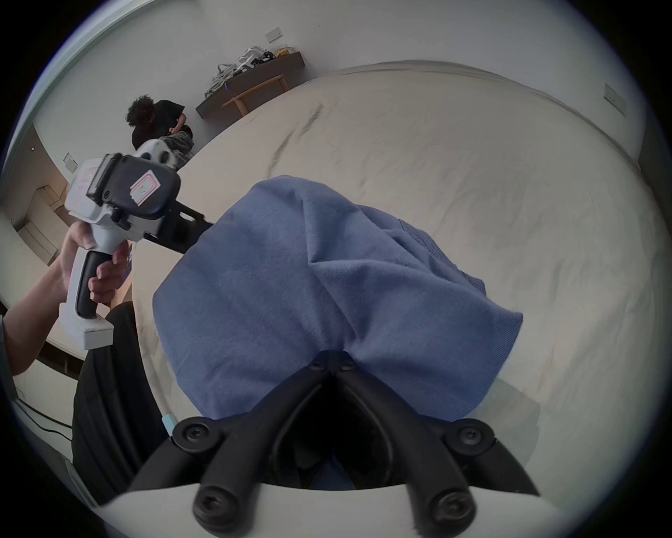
Q1. Estimate depth: the point at 222,211. Tell me briefly.
A1. 24.8 cm from the camera.

Q2. Estimate depth: the point at 194,391. Tell me briefly.
A2. 11.4 cm from the camera.

Q3. The point at 222,211 is how far from the point at 194,391? Tell me briefly.
A3. approx 23.0 cm

